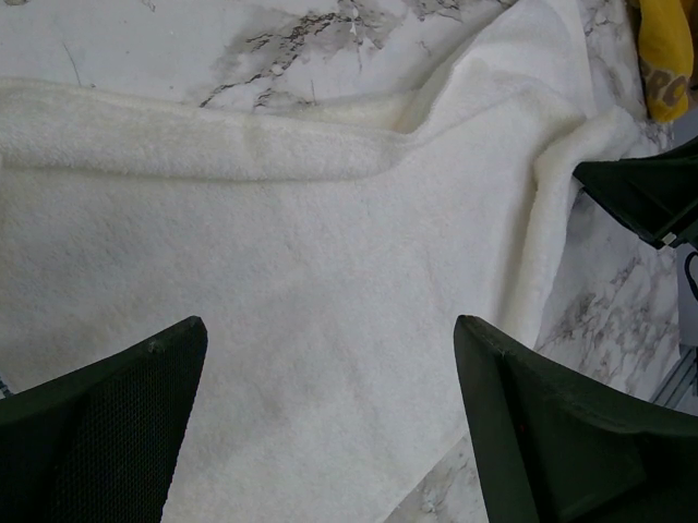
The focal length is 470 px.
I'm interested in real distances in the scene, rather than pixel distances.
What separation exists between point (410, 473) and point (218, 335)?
0.176 metres

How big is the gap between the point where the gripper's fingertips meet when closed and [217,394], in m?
0.097

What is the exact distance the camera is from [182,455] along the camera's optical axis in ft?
0.681

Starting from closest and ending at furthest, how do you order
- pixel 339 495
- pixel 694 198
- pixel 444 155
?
pixel 339 495
pixel 444 155
pixel 694 198

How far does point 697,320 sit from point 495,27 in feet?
2.135

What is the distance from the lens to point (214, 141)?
8.37 inches

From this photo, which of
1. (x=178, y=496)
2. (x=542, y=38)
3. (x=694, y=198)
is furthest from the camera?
(x=542, y=38)

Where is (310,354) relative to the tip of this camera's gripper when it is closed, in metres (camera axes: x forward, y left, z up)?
(0.103, 0.014, -0.029)

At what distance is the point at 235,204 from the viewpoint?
0.723 ft

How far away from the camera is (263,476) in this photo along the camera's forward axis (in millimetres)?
237

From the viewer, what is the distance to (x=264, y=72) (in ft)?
0.747

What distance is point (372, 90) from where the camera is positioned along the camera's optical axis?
0.275 meters

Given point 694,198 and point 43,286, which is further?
point 694,198

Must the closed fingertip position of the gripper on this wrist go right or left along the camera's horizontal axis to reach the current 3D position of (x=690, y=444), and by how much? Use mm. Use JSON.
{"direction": "right", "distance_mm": 41}

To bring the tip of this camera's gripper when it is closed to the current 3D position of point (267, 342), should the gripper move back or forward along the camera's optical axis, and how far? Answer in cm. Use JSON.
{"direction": "forward", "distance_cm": 8.5}

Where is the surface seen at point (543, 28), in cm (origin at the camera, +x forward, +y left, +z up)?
(40.1, -16.6, 19.8)

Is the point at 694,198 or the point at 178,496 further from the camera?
the point at 694,198

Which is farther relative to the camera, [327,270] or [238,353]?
[327,270]

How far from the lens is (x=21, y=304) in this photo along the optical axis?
167mm

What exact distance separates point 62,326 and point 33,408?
114mm

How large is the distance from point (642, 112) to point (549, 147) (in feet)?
0.861

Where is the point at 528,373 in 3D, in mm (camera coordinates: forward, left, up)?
(95, -36, -23)

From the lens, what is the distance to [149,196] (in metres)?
0.195

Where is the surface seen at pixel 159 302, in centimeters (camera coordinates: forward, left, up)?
(19.9, 8.0, -1.7)

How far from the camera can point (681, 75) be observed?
54.2cm

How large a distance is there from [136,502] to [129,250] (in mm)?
115
